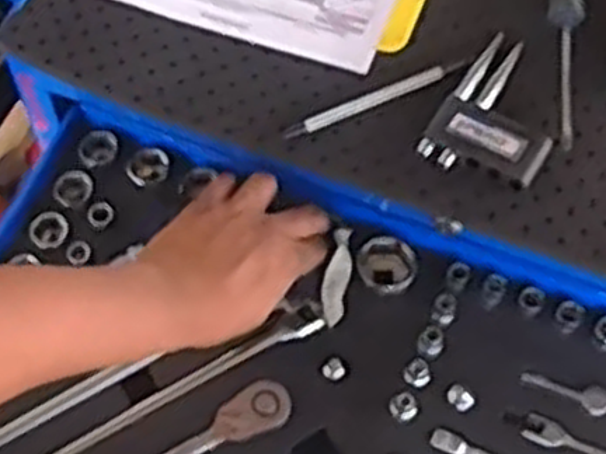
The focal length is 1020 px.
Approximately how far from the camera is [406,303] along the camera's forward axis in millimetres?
703

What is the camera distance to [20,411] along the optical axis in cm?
67.1

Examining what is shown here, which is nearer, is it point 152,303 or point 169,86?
point 152,303

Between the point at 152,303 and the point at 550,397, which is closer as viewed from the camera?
the point at 152,303

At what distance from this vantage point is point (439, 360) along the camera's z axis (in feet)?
2.266

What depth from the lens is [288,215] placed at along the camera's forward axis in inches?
26.54

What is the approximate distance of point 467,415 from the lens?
2.216 feet

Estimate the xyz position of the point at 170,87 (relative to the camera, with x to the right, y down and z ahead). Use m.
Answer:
(-0.090, -0.094, 0.699)

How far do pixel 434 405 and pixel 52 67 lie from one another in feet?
1.134

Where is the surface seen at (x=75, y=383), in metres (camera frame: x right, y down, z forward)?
(-0.155, 0.106, 0.680)

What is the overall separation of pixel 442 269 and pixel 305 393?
129 mm

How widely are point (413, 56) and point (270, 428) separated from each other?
268 mm

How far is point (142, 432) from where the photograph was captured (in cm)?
66.6

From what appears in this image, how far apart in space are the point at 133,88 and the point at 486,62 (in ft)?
0.777

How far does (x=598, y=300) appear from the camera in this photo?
709 millimetres

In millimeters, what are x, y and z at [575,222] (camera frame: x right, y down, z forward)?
(169, -2, 655)

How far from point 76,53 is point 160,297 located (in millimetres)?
215

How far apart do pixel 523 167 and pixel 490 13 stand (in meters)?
0.129

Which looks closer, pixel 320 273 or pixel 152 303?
pixel 152 303

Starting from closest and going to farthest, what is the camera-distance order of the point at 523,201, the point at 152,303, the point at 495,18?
the point at 152,303 < the point at 523,201 < the point at 495,18

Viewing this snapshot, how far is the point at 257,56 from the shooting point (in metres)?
0.715

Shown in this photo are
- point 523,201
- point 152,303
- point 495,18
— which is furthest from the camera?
point 495,18

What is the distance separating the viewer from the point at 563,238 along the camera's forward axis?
650mm
